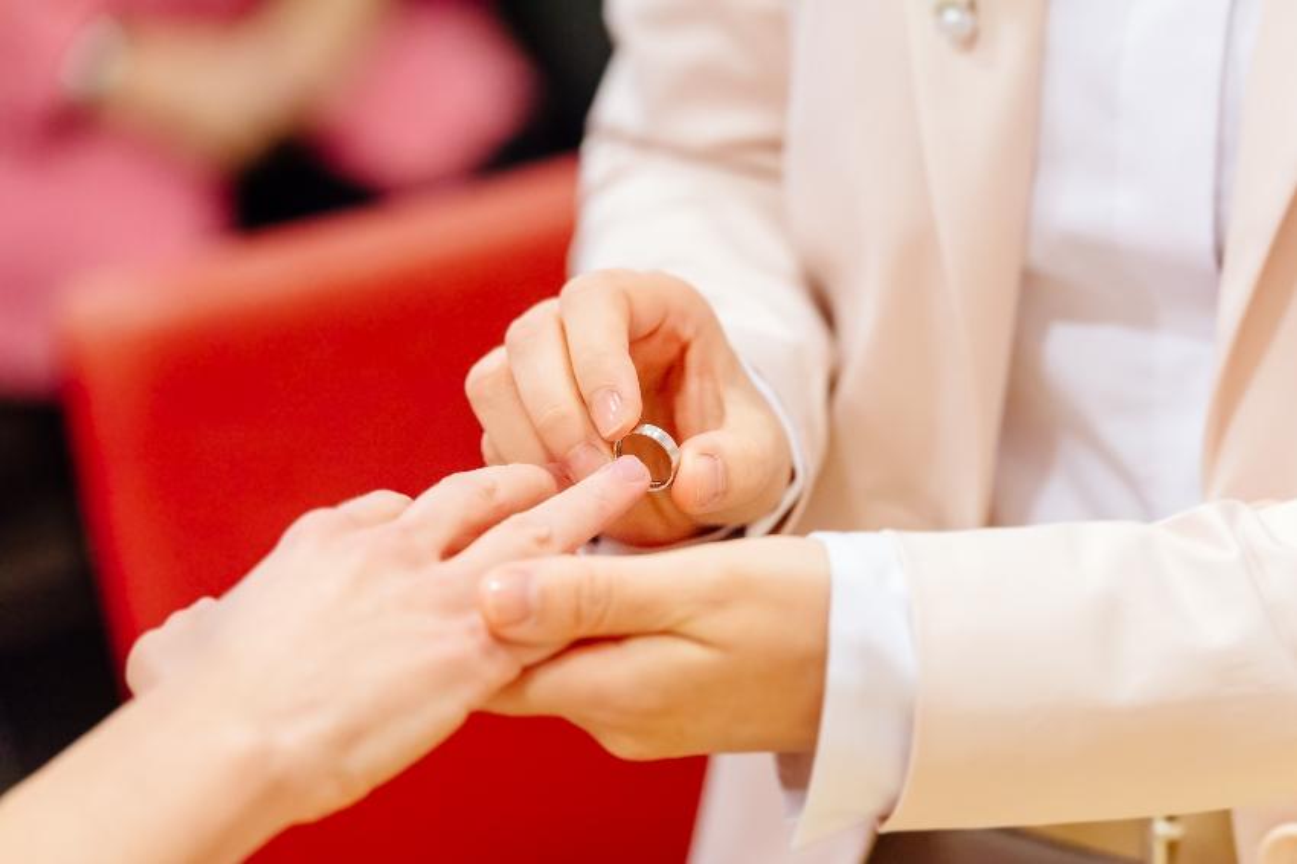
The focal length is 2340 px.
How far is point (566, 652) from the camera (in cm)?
70.0
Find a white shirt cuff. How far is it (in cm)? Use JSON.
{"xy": [861, 692], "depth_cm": 72.0}
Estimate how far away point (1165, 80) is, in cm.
80.3
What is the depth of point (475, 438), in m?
0.735
